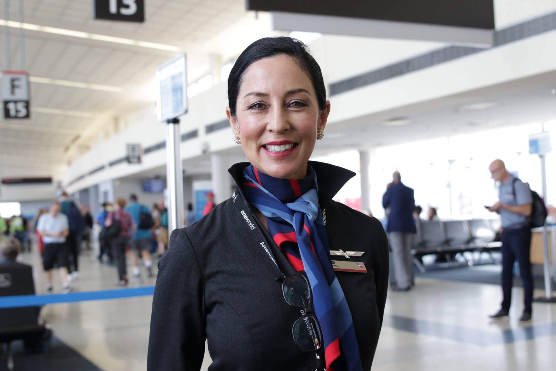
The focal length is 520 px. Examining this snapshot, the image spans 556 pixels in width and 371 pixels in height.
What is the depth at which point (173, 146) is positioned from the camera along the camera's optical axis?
3078mm

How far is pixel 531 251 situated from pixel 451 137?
25.6 ft

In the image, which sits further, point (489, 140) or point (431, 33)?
point (489, 140)

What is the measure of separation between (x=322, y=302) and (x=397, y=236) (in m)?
7.50

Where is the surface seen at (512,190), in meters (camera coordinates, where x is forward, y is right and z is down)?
(5.95, 2.67, 0.05)

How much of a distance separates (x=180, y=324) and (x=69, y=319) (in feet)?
22.0

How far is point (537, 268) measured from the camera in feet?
32.2

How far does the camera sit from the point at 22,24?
13.8 meters

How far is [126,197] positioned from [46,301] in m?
25.0

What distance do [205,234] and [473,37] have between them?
3.57 metres

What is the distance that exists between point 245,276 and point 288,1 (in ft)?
8.80

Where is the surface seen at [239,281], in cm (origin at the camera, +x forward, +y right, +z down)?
(114, -8, 21)

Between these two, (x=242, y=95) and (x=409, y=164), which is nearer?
(x=242, y=95)

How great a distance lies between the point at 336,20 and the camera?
3.62m

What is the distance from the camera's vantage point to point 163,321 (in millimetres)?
1157

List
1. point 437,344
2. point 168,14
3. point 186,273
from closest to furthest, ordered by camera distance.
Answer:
point 186,273
point 437,344
point 168,14

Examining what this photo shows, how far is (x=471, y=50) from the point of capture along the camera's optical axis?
806 centimetres

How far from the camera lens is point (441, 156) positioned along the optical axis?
17.5 metres

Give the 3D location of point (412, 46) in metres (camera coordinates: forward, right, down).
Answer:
(9.24, 2.38, -2.46)

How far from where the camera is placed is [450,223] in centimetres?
1155

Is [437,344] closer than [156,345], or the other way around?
[156,345]

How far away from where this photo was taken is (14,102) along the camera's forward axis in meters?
10.4

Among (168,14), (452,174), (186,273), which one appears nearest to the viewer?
(186,273)
